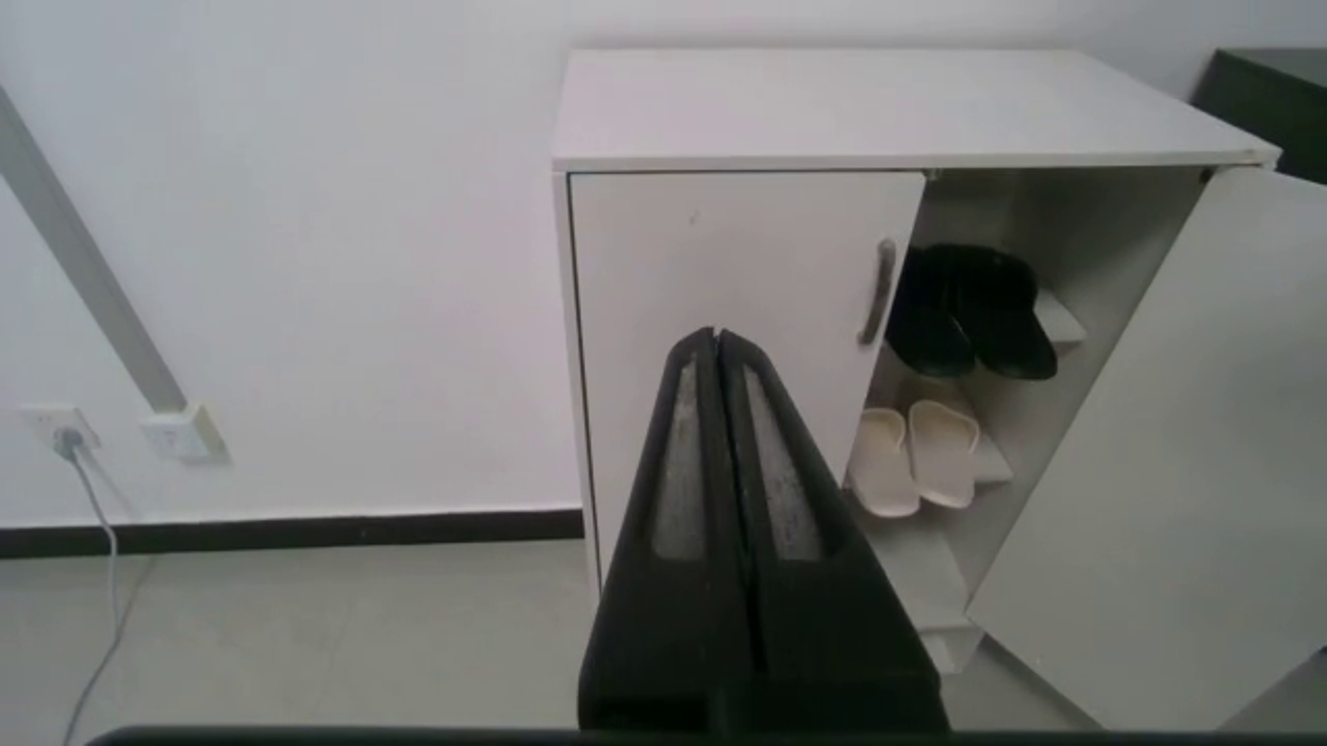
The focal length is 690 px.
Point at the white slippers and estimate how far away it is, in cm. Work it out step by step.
Location: (919, 456)
Edges: (911, 454), (975, 454)
Size in the image = 975 − 911 = 64 px
True size ≈ 7.3 cm
Depth = focal length × true size ÷ size in the image = 690 × 7.3 ÷ 64 = 78.7 cm
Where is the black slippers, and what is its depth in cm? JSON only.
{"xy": [975, 332], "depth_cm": 61.1}
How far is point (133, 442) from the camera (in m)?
0.886
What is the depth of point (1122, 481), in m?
0.612
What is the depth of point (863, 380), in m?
0.542
